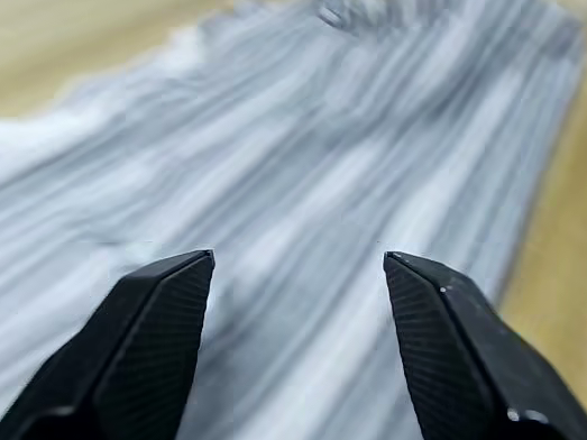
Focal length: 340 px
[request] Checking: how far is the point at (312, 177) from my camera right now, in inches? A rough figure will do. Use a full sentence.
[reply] The picture puts the point at (312, 177) at a depth of 6 in.
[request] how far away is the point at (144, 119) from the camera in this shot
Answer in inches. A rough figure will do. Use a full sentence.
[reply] Looking through the camera, the point at (144, 119) is about 8 in away.
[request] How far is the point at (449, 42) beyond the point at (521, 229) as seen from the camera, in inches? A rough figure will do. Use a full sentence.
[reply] The range offset of the point at (449, 42) beyond the point at (521, 229) is 4 in.
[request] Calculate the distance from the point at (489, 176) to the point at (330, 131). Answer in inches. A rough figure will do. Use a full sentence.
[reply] Between the point at (489, 176) and the point at (330, 131), the distance is 3 in.
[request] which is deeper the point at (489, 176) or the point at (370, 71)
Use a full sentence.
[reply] As for the point at (489, 176) and the point at (370, 71), the farther away is the point at (370, 71).
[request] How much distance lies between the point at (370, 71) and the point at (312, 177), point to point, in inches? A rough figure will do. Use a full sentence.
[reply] The 3D distance between the point at (370, 71) and the point at (312, 177) comes to 4 in.
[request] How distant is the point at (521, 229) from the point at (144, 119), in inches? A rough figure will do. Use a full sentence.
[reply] The vector from the point at (144, 119) to the point at (521, 229) has a length of 8 in.
